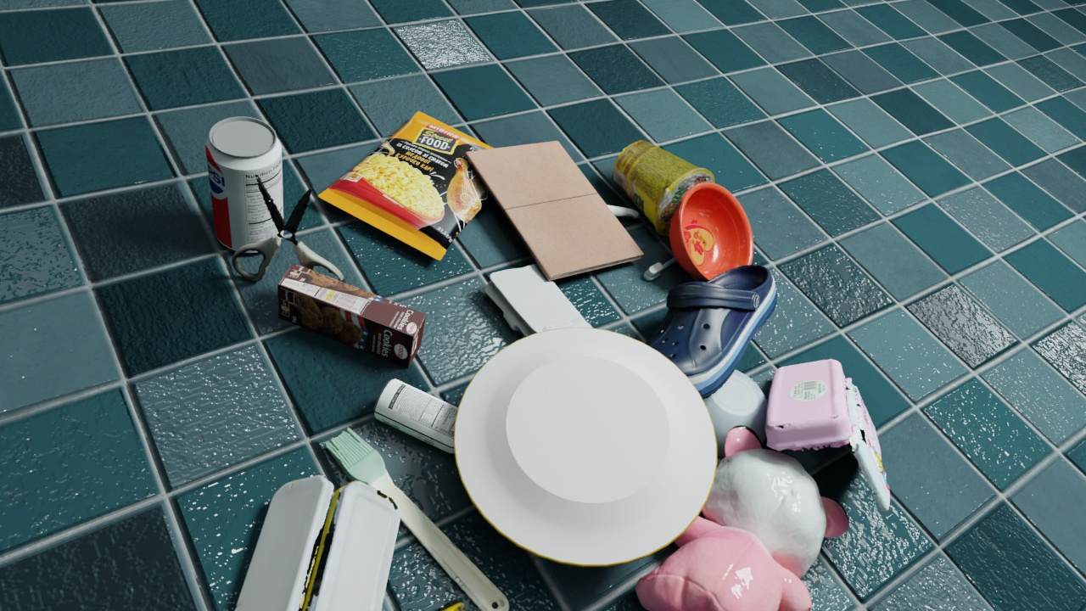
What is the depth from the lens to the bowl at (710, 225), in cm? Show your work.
Opposite edges: (709, 182), (709, 280)
Real size parallel to the image plane ≈ 12.0 cm
Apparent size = 280 - 182 = 98 px
Focal length ≈ 780 px
Depth = focal length · real size / apparent size = 780 · 12.0 / 98 = 95.5 cm
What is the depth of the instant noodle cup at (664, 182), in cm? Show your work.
Opposite edges: (620, 151), (679, 204)
Real size parallel to the image plane ≈ 10.2 cm
Apparent size = √((679 - 620)² + (204 - 151)²) = 79 px
Depth = focal length · real size / apparent size = 780 · 10.2 / 79 = 100.7 cm
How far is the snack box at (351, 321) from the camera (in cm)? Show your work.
Opposite edges: (278, 286), (421, 342)
Real size parallel to the image plane ≈ 15.2 cm
Apparent size = √((421 - 278)² + (342 - 286)²) = 154 px
Depth = focal length · real size / apparent size = 780 · 15.2 / 154 = 77.0 cm
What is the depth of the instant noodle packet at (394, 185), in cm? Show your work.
Opposite edges: (319, 197), (490, 146)
Real size parallel to the image plane ≈ 21.7 cm
Apparent size = √((490 - 319)² + (197 - 146)²) = 178 px
Depth = focal length · real size / apparent size = 780 · 21.7 / 178 = 95.1 cm
